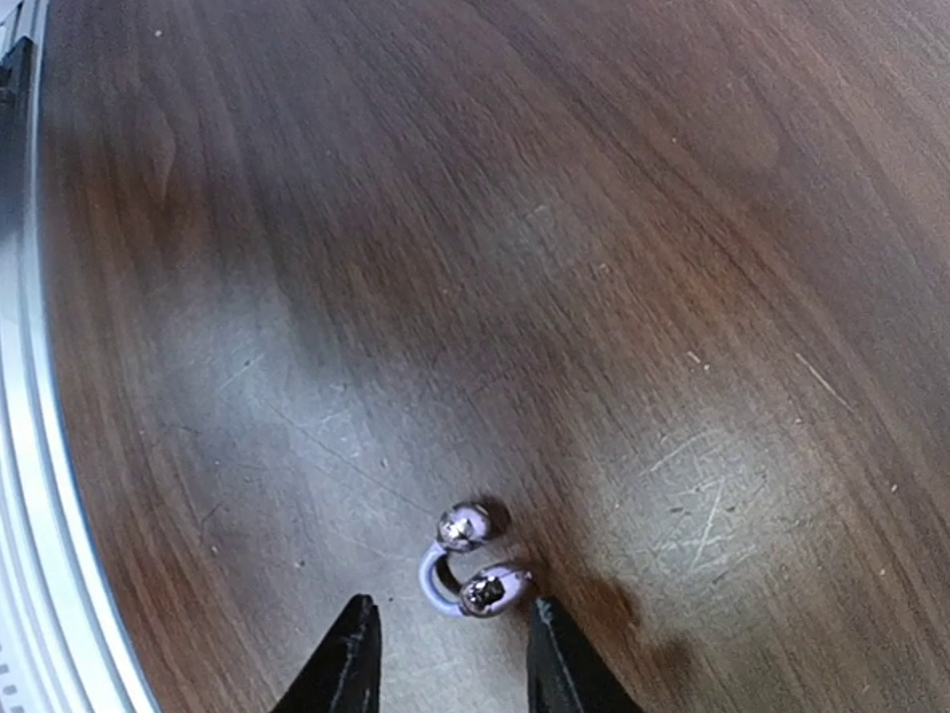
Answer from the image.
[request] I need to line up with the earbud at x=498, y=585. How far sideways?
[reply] Right by 11 millimeters.
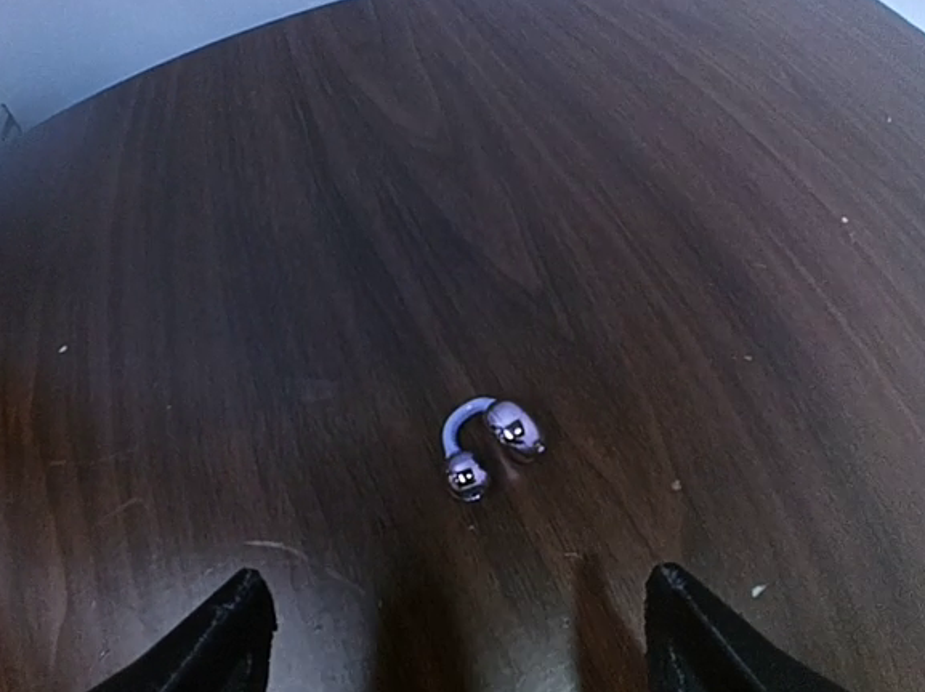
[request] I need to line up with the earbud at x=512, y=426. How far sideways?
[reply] Right by 14 millimeters.
